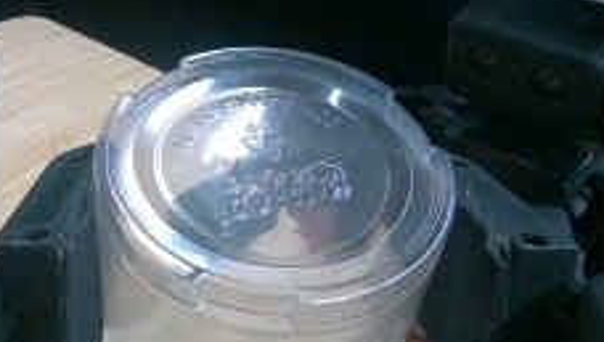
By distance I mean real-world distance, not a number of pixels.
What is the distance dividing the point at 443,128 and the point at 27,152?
0.33 m

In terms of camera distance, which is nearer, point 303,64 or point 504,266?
point 504,266

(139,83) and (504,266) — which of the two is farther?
(139,83)

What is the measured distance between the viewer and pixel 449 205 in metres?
0.09

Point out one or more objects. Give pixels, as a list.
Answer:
- single clear plastic cup (266, 250)

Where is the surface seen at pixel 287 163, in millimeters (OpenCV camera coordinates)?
(-2, -1, 88)

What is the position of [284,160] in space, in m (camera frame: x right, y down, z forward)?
(-0.003, -0.002, 0.088)

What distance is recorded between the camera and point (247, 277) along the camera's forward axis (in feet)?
0.24

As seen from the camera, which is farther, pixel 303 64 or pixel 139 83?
pixel 139 83

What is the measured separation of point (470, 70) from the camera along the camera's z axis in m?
0.18

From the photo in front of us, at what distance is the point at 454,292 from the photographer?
0.09 meters

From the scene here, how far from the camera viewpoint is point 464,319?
0.09 m

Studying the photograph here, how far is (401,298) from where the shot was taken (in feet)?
0.27

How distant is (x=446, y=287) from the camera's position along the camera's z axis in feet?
0.30

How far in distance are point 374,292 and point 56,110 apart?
0.45m

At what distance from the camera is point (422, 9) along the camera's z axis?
0.90m

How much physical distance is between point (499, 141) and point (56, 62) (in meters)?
0.48

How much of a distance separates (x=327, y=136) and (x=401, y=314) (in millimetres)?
29
